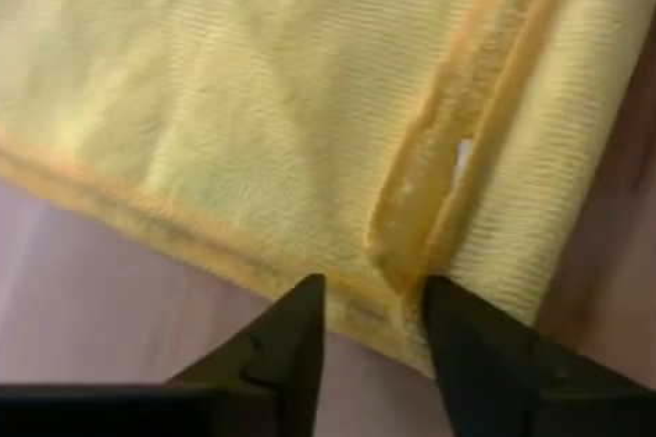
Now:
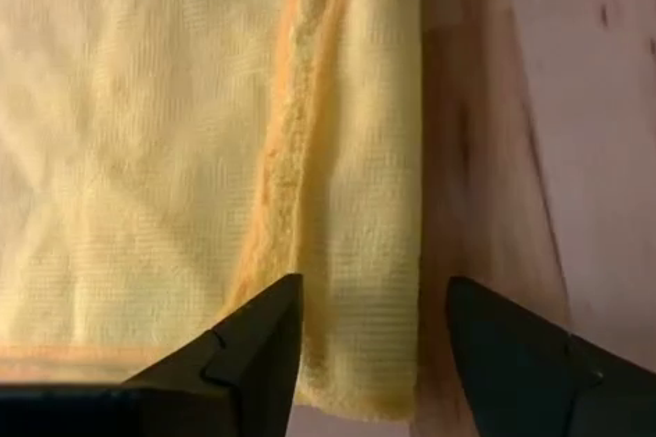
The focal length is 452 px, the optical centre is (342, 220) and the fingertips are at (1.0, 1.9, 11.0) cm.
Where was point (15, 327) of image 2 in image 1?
[84, 149]
